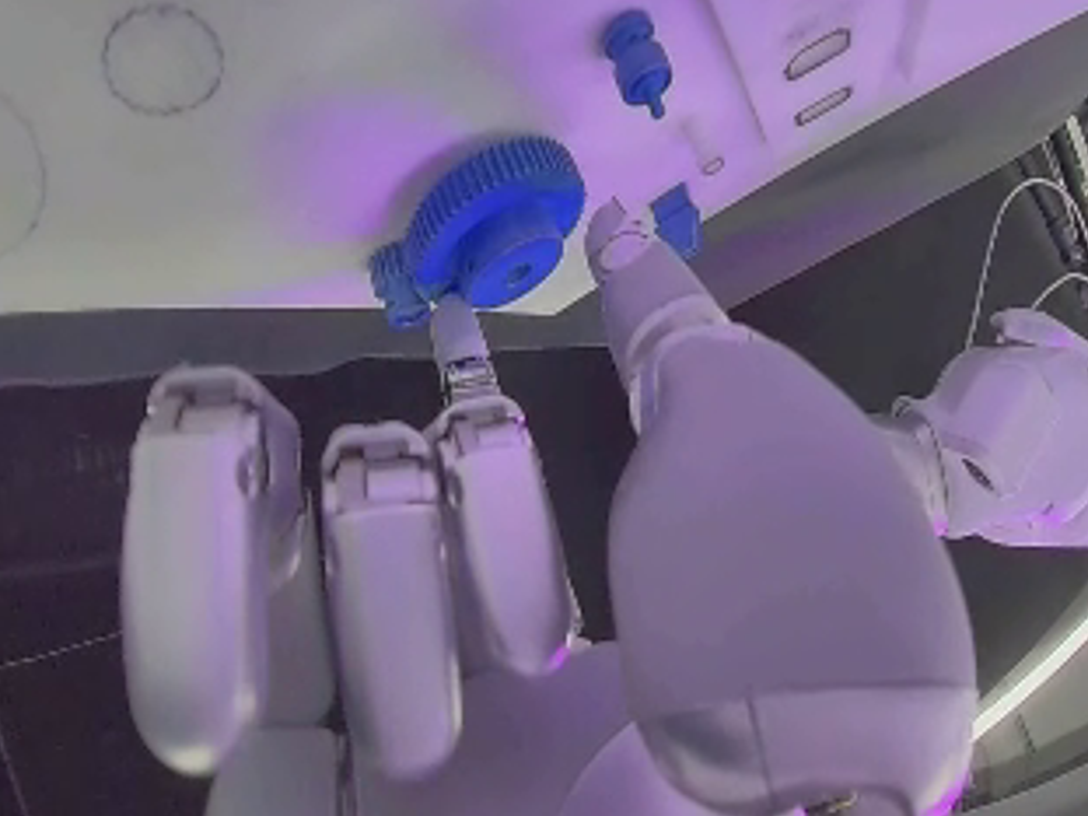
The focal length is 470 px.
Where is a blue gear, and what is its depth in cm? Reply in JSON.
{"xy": [491, 225], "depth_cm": 12.9}
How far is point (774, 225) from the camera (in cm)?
34.0
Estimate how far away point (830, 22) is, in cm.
11.5
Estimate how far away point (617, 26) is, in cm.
10.1
